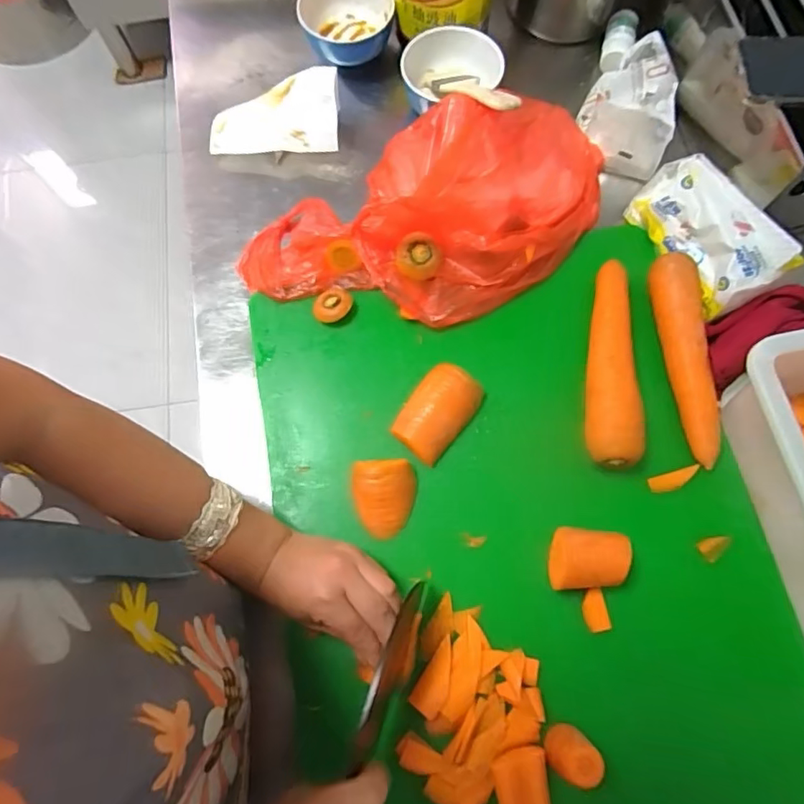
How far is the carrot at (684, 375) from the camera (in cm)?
47.2
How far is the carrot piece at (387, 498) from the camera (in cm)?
45.7
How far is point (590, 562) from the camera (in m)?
0.408
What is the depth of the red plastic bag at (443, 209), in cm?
52.0
